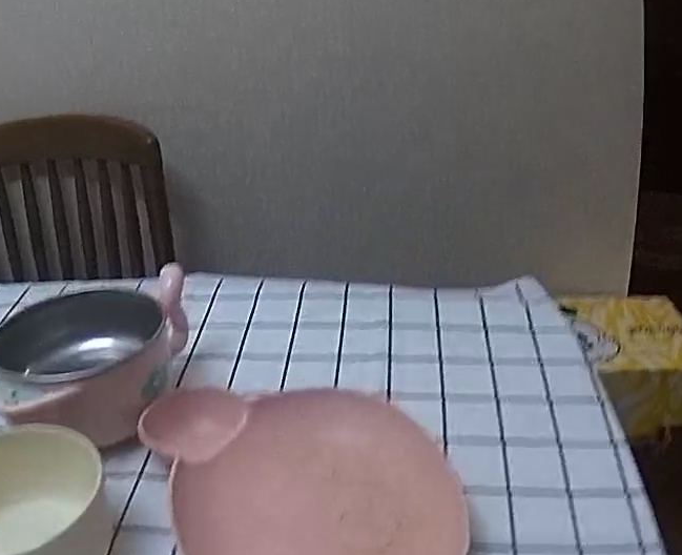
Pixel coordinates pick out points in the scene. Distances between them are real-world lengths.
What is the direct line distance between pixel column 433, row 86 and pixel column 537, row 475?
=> 0.87 metres.
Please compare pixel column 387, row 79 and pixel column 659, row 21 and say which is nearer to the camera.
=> Pixel column 387, row 79.
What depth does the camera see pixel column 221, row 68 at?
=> 1.23 metres.
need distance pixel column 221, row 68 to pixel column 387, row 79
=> 0.26 metres.
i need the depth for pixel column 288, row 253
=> 1.37 metres.
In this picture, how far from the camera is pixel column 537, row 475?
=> 0.46 metres.
